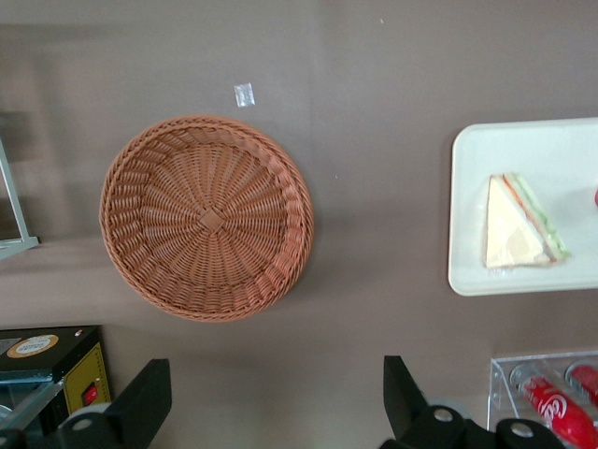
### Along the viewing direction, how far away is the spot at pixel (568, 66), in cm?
roughly 51.6 cm

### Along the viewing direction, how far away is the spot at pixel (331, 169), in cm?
roughly 54.4 cm

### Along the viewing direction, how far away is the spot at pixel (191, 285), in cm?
roughly 56.3 cm

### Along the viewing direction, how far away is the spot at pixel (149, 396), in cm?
roughly 12.5 cm

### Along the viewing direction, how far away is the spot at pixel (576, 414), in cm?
roughly 52.3 cm

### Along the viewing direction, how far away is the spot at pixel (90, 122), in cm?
roughly 52.4 cm

